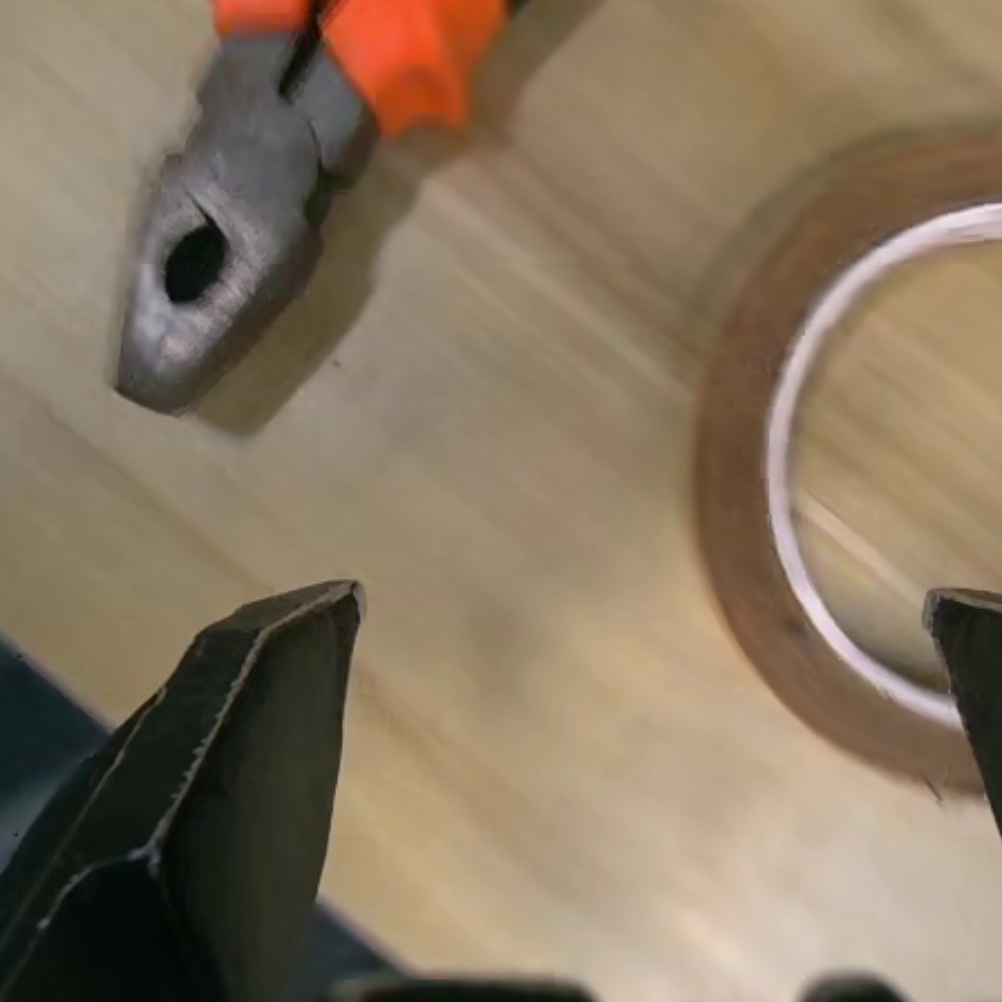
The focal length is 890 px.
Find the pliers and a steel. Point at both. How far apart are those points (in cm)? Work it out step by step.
Pliers: at (329, 65), depth ≈ 14.6 cm
Steel: at (285, 133), depth ≈ 14.8 cm
Difference in the image plane ≈ 1.3 cm
Depth difference = 14.8 - 14.6 = 0.2 cm
Distance = √(difference in the image plane² + depth difference²) = √(1.3² + 0.2²) = 1.3 cm
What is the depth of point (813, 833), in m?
0.173
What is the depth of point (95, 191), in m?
0.171
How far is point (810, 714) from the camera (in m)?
0.171
